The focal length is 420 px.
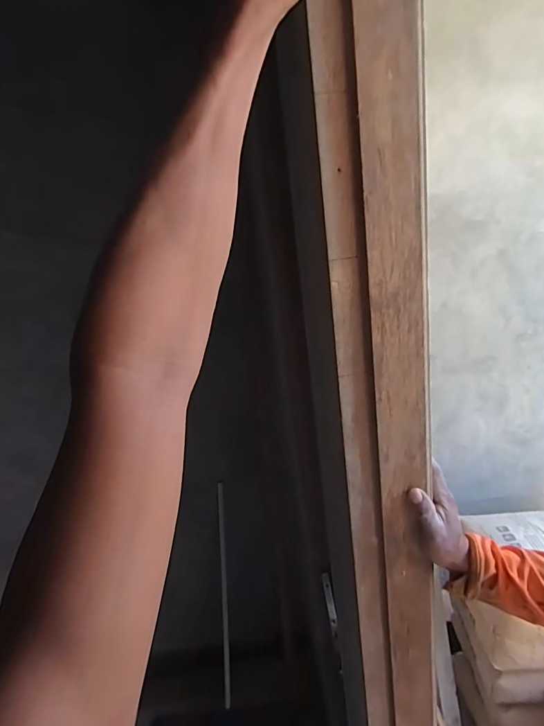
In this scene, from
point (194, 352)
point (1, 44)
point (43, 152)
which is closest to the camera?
point (194, 352)

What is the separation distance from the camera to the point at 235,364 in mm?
1472

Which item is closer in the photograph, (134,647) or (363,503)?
(134,647)

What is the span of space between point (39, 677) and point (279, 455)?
4.365 feet

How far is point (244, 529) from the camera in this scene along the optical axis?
1495mm

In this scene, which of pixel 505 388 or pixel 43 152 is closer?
pixel 43 152

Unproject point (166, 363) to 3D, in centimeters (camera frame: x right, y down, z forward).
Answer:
(-6.3, 0.0, 25.2)

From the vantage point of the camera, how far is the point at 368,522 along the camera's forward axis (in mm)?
515

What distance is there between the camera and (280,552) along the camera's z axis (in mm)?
1477

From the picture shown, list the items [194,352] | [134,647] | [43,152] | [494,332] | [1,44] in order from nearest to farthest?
1. [134,647]
2. [194,352]
3. [1,44]
4. [43,152]
5. [494,332]

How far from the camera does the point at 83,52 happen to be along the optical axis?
1.23 metres

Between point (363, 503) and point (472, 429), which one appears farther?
point (472, 429)

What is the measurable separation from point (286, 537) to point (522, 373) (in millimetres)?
1015

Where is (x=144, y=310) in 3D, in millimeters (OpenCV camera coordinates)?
(-74, -30, 244)

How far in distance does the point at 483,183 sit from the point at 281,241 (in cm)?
62.4

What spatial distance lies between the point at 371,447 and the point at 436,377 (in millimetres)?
1081

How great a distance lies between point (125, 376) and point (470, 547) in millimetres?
477

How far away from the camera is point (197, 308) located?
0.27m

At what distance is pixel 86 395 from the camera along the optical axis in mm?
231

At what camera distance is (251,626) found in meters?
1.45

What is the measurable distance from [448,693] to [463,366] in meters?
1.02

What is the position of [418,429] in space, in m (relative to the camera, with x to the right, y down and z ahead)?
(0.167, 0.076, 0.480)

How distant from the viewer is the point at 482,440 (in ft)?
5.02
